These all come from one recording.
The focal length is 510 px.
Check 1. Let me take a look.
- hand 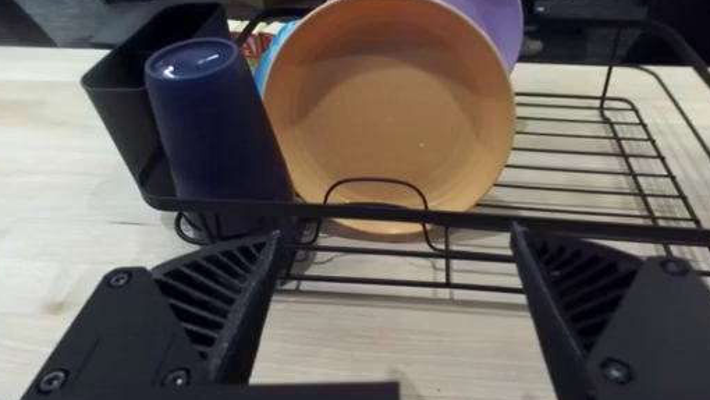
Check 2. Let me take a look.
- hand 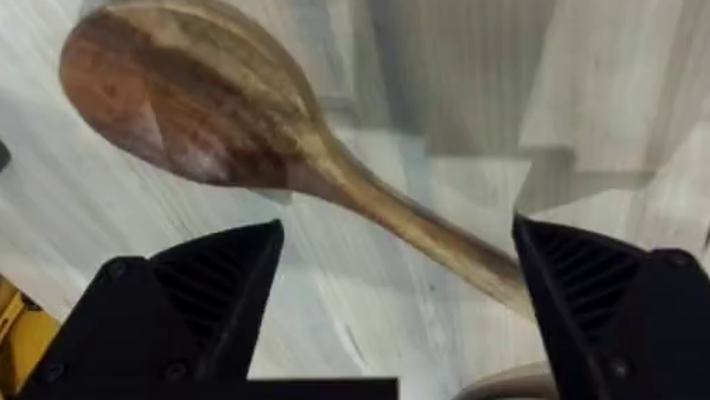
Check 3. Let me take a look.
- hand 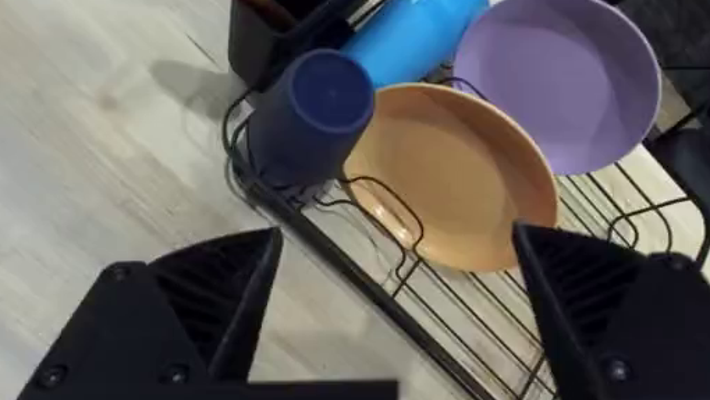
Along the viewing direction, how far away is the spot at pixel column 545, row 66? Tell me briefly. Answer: It's roughly 0.434 m from the lens.
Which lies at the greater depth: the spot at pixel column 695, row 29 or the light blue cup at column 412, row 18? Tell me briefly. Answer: The more distant is the spot at pixel column 695, row 29.
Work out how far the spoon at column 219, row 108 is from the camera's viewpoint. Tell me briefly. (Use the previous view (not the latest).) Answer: About 0.171 m from the camera.
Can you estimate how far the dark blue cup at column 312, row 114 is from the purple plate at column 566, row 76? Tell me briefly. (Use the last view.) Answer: approx 0.262 m
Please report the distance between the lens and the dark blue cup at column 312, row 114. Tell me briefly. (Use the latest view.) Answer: 0.281 m or so.
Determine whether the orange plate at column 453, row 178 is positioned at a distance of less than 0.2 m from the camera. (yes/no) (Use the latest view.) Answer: no
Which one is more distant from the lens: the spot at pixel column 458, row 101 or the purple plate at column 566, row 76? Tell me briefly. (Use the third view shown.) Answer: Farther: the purple plate at column 566, row 76
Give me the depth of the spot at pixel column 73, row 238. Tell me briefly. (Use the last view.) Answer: 0.374 m or so.
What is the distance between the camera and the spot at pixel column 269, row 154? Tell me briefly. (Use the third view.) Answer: That's 0.332 m.
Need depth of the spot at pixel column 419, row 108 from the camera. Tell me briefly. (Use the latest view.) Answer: The camera is 0.360 m from the spot at pixel column 419, row 108.
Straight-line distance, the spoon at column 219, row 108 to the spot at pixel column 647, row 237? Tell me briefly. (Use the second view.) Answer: The distance is about 0.179 m.
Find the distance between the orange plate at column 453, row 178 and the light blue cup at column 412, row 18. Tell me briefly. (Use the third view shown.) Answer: About 0.135 m.
